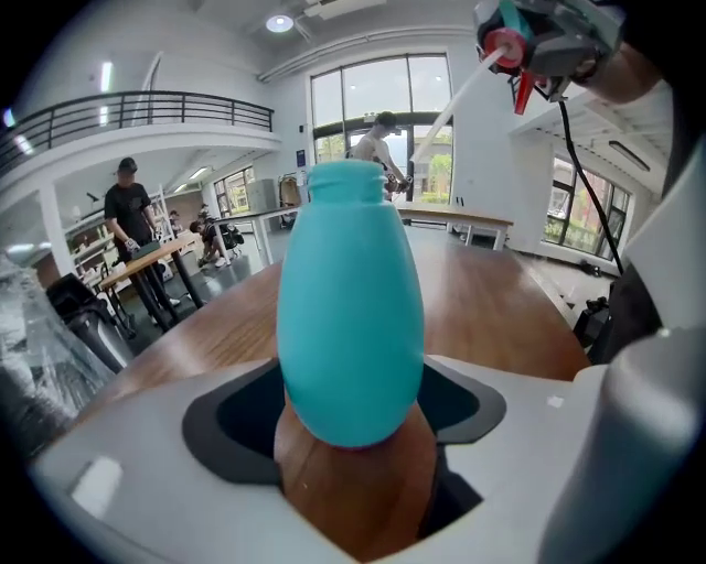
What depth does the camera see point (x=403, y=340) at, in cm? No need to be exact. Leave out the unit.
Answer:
7
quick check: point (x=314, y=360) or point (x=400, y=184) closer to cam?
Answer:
point (x=314, y=360)
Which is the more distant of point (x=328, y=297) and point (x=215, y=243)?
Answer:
point (x=215, y=243)
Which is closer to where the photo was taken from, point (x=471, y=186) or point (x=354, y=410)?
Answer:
point (x=354, y=410)
